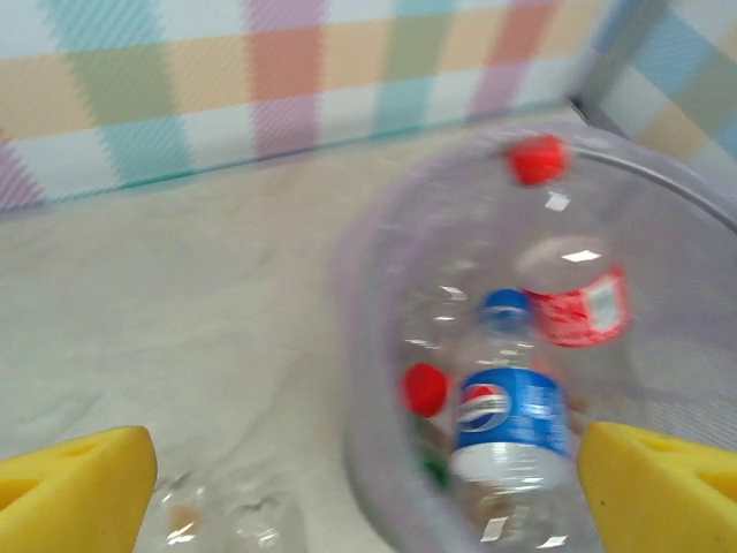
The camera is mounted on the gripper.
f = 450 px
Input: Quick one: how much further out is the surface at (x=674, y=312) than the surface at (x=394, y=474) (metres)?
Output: About 0.139 meters.
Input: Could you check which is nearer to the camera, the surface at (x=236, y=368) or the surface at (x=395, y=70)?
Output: The surface at (x=236, y=368).
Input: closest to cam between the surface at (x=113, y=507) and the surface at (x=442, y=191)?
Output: The surface at (x=113, y=507).
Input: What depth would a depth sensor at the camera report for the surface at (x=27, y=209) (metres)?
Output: About 0.528 meters.
